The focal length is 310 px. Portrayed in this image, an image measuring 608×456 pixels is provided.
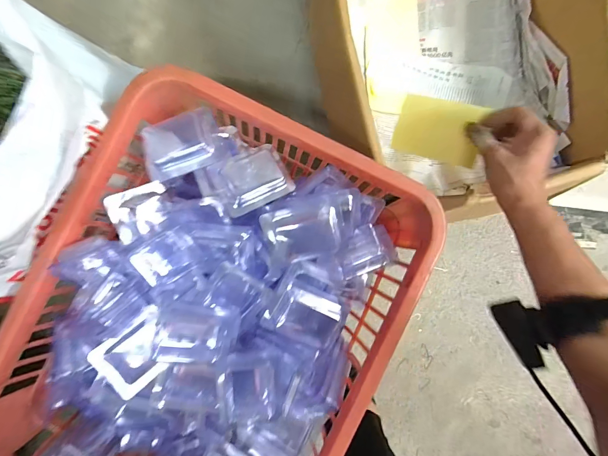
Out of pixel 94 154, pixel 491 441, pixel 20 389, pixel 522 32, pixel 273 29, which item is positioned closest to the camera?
pixel 94 154

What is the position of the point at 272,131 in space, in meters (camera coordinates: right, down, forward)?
(-0.036, -0.109, 0.358)

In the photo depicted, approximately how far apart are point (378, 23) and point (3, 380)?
78.3cm

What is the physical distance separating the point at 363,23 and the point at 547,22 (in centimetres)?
31.8

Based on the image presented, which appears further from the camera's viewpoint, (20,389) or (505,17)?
(505,17)

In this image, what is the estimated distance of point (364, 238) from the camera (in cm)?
39.0

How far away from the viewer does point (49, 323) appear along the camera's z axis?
0.358m

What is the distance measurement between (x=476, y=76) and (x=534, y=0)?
0.147 metres

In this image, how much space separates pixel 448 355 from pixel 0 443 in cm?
81.5

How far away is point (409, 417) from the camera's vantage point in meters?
0.754

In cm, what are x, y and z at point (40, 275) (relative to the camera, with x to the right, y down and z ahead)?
(-27.4, 4.9, 32.6)

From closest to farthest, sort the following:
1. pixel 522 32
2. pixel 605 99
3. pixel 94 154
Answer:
pixel 94 154 → pixel 605 99 → pixel 522 32

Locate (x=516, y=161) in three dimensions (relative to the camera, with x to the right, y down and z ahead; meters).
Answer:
(0.235, -0.074, 0.346)

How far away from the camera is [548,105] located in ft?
1.783

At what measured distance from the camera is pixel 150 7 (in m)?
0.713

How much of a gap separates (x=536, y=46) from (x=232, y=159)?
596mm

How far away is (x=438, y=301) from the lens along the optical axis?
773 millimetres

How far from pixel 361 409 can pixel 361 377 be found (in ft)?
0.104

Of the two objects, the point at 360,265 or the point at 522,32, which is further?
the point at 522,32

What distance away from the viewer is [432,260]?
13.71 inches

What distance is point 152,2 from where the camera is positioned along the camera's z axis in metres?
0.713

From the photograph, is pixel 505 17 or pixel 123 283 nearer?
pixel 123 283

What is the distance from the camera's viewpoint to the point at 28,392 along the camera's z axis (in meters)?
0.382
